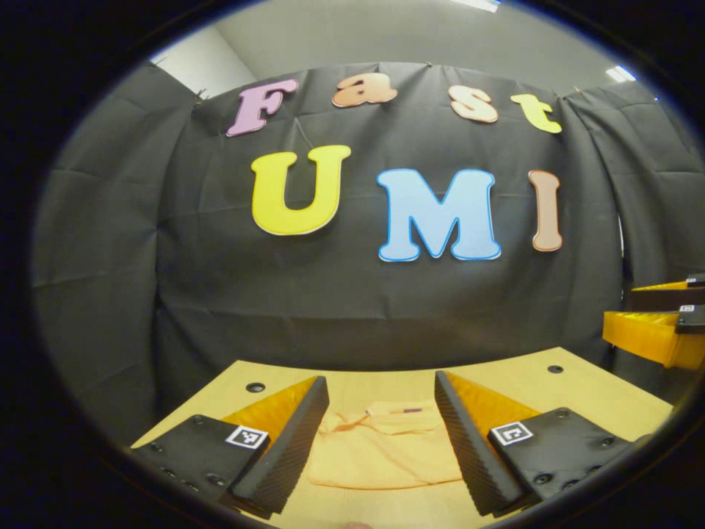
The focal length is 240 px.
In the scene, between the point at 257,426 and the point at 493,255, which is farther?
the point at 493,255

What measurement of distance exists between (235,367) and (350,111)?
1.142m

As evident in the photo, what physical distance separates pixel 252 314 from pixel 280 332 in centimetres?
12.7

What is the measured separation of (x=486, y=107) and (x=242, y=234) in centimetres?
109.8

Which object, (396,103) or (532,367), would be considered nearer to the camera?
(532,367)

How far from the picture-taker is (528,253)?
0.614 m

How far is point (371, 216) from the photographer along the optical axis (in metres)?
0.712

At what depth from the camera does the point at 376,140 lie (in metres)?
0.709

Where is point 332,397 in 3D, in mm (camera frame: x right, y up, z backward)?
(-67, -409, -547)

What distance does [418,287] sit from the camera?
0.690 m

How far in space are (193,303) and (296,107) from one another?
3.263ft

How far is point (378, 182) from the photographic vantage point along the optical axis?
0.706 metres

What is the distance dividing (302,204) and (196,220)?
46.4 cm

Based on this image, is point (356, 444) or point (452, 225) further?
point (452, 225)

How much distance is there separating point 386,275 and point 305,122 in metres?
0.736

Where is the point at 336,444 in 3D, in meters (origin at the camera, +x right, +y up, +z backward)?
(-0.050, -0.427, -0.354)

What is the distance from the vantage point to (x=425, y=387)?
0.548 metres

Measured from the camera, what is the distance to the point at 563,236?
0.585m

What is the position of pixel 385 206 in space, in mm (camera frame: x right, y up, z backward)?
(101, 204, -704)

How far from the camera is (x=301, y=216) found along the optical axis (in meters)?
0.751

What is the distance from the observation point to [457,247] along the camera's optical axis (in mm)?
658

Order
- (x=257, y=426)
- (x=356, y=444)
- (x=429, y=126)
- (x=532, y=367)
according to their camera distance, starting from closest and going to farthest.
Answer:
(x=257, y=426) < (x=356, y=444) < (x=532, y=367) < (x=429, y=126)

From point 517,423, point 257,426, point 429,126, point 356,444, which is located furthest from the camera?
point 429,126
